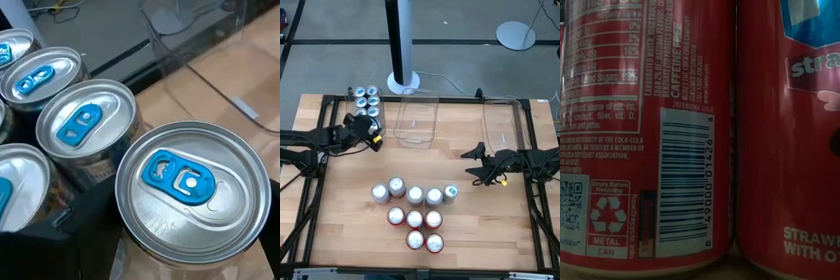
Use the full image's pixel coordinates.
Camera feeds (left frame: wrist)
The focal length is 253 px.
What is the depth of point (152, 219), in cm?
8.1
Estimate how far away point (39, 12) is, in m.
2.423
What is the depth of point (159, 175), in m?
0.088
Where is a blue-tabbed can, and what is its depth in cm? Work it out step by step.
Pixel: (192, 194)
Edges: (117, 200), (271, 200)
Size in the image = 271 - 117 = 154 px
Real size ≈ 5.1 cm
Distance from the camera = focal length · real size / size in the image = 253 · 5.1 / 154 = 8.4 cm
